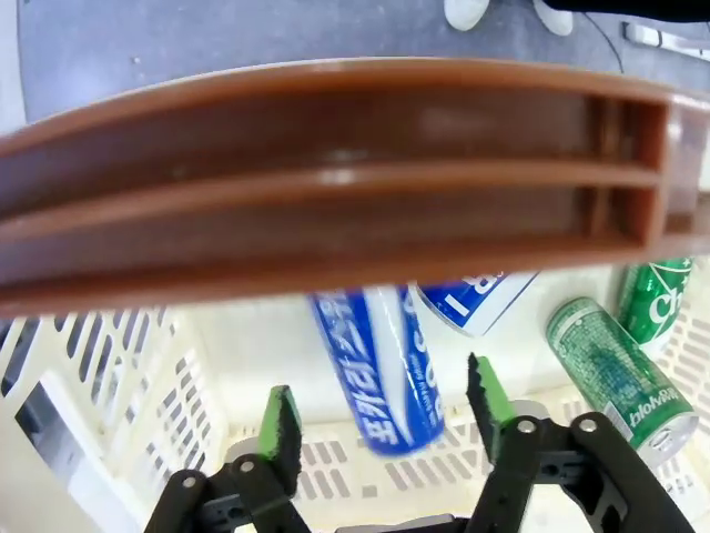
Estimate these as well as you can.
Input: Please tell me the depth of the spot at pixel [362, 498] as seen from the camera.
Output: The camera is 9.6 inches from the spot at pixel [362, 498].
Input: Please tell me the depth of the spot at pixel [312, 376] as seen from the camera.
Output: The camera is 11.1 inches from the spot at pixel [312, 376].
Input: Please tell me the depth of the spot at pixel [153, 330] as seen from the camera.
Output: The camera is 7.7 inches from the spot at pixel [153, 330].
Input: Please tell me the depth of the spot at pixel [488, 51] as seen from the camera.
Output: The camera is 36.8 inches from the spot at pixel [488, 51].
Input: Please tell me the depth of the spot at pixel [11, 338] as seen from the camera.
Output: The camera is 3.5 inches from the spot at pixel [11, 338].
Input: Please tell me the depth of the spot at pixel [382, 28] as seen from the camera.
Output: The camera is 35.6 inches from the spot at pixel [382, 28].
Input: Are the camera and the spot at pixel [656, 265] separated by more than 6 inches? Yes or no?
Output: yes
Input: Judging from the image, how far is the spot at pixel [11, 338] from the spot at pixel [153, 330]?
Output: That's roughly 4.3 inches.
